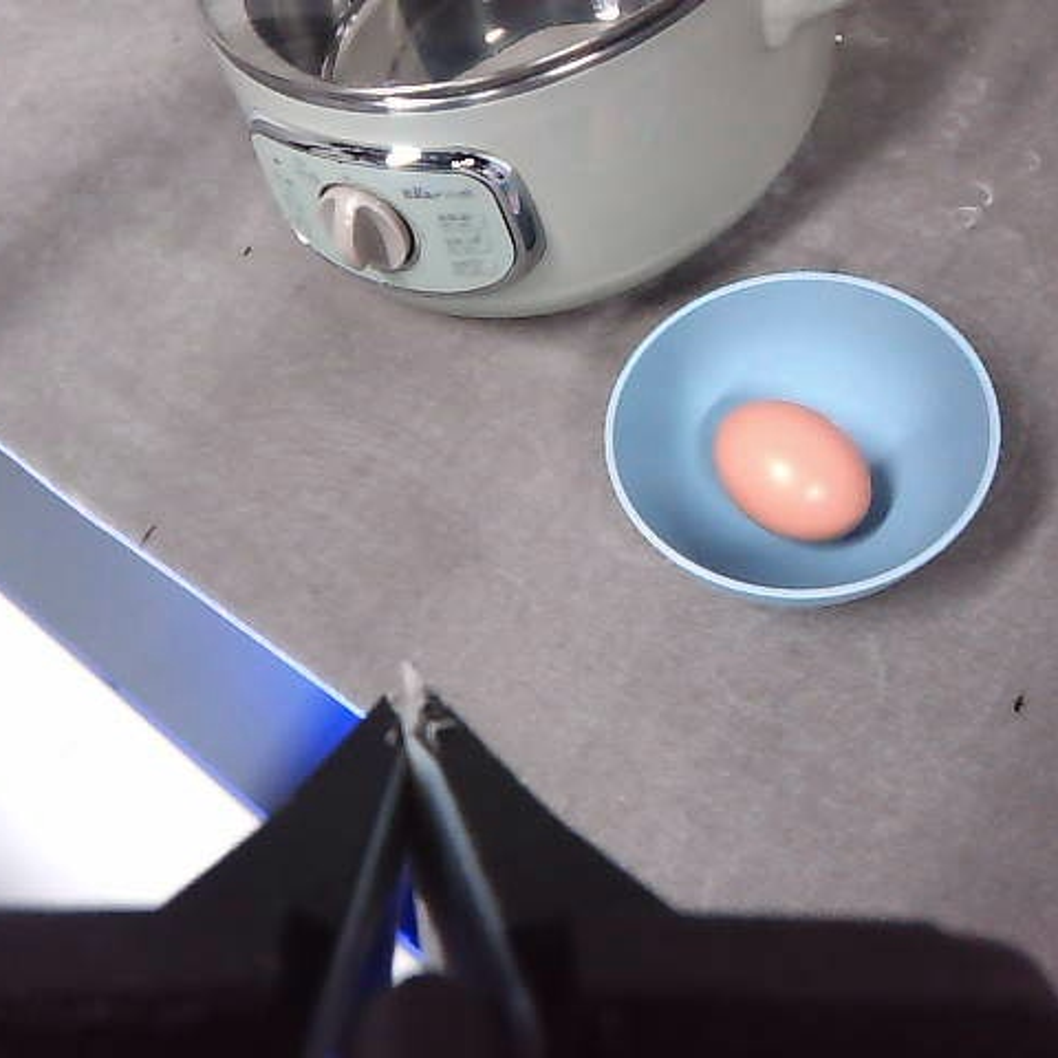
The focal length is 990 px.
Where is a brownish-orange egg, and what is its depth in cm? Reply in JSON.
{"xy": [792, 468], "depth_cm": 34.0}
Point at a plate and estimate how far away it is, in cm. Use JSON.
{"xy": [924, 364], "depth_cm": 33.6}
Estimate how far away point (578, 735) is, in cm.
36.0
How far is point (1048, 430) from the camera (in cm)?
35.6
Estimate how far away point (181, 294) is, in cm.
50.6
